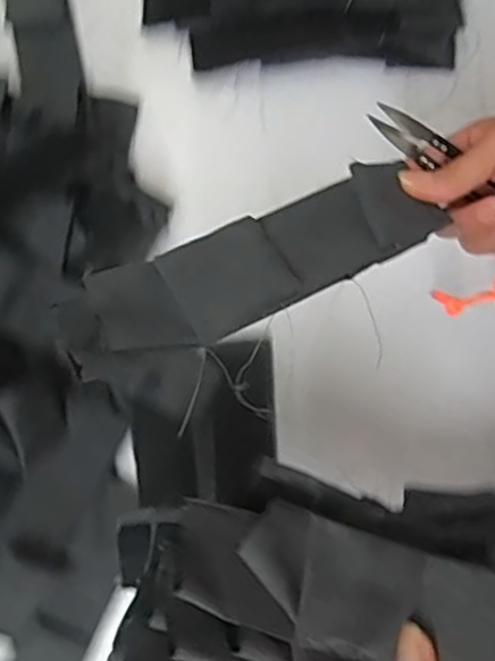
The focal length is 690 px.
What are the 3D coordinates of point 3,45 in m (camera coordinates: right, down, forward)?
(-0.183, -0.213, 0.499)

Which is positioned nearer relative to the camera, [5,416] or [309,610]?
[309,610]

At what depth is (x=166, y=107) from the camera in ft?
1.652

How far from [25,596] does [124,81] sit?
1.180 feet

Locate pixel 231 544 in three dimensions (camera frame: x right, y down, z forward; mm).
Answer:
(-7, 84, 286)

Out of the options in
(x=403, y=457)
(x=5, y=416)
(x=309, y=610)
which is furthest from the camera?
(x=403, y=457)

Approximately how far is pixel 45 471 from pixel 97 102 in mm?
264

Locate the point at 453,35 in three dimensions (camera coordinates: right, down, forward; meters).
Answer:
(0.151, -0.216, 0.484)

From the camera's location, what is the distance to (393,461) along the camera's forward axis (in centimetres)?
46.9

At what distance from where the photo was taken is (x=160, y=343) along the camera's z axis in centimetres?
29.3

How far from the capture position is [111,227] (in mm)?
440

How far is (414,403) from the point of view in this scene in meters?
0.481

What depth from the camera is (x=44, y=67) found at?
1.641ft

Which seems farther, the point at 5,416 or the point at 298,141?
the point at 298,141

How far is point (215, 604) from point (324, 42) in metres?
0.388

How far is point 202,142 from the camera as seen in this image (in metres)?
0.504

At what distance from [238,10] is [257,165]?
0.112 metres

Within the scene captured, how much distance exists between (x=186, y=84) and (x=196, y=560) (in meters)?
0.354

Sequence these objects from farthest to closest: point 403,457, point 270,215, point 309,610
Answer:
point 403,457, point 270,215, point 309,610

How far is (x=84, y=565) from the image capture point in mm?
467

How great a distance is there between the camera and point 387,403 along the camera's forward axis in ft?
1.576

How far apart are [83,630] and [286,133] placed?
363 millimetres

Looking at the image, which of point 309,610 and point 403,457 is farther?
point 403,457
